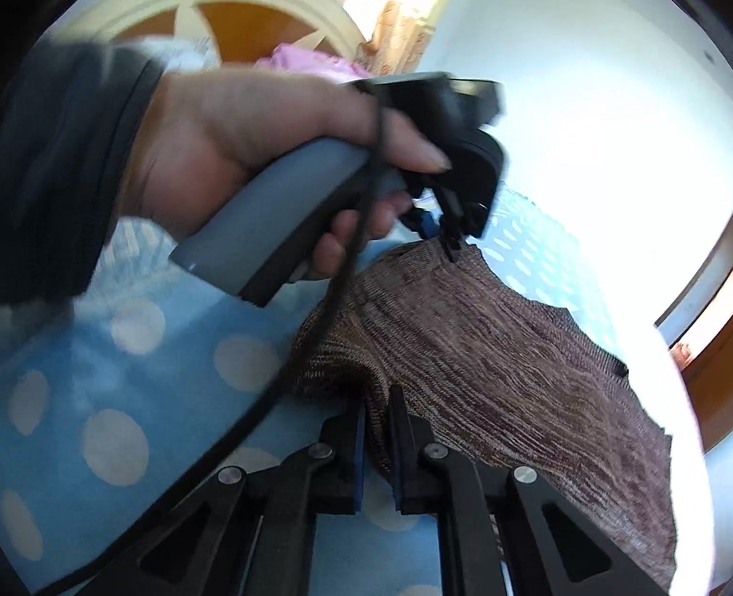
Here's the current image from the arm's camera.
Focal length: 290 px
Q1. What's the camera depth reading for the surface at (x=499, y=457)?
A1. 127 millimetres

Q2. What's the camera depth reading for the surface at (x=513, y=374)?
A2. 179 millimetres

Q3. What's the camera depth reading for the surface at (x=512, y=316)?
A3. 233 millimetres

Q4. What's the camera depth reading for the surface at (x=143, y=260)?
A4. 121 millimetres

Q5. What's the camera depth reading for the surface at (x=355, y=460)?
A5. 72 millimetres

Q6. What's the camera depth reading for the surface at (x=599, y=340)?
A6. 272 millimetres

Q7. Estimate depth: the surface at (x=340, y=533).
A7. 78 millimetres

